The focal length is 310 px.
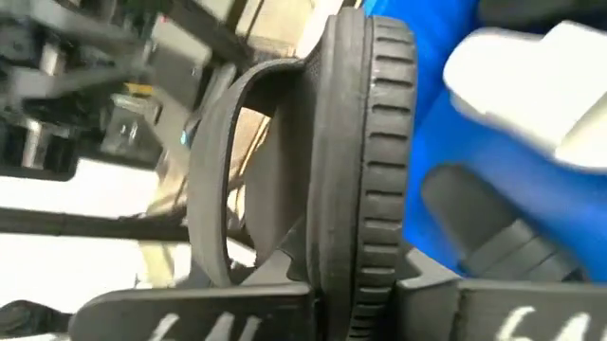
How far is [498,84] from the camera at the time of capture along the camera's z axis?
33.2 centimetres

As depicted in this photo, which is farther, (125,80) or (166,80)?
(166,80)

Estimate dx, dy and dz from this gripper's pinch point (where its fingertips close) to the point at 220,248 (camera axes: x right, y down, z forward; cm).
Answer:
(-4.4, 1.1, 0.5)

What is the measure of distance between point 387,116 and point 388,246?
0.026 metres

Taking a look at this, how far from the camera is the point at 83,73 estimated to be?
0.218 metres

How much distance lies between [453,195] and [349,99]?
0.393 metres

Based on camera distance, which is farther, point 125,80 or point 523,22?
point 523,22

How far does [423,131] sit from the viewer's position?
48.2 centimetres

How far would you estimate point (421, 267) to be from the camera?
0.217 feet

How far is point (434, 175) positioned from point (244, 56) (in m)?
0.382

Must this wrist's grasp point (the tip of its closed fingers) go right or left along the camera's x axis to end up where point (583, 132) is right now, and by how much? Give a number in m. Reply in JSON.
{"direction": "right", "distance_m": 0.232}

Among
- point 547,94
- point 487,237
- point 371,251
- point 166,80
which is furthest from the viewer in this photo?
point 166,80

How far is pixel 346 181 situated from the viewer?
0.204 ft

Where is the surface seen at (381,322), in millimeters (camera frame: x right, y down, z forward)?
(15, 32, 65)

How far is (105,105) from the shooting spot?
23.6 centimetres

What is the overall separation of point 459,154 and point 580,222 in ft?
0.507

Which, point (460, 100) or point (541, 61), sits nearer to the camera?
point (541, 61)

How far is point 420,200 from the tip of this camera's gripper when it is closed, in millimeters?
390

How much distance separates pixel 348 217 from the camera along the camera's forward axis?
62 millimetres

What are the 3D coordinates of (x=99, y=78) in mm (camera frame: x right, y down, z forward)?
(-156, -69, 226)

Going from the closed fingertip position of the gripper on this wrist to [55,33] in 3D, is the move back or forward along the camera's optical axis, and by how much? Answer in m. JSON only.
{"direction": "forward", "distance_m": 0.090}

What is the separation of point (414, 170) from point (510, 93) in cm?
19.0

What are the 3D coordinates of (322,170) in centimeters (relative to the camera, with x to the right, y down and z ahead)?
(0.3, 0.0, 6.4)

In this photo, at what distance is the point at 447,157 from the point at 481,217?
10.4cm

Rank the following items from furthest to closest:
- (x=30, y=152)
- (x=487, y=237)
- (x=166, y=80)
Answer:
(x=166, y=80)
(x=487, y=237)
(x=30, y=152)

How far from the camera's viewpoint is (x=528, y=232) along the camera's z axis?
32.8 centimetres

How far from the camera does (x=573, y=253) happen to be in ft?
1.075
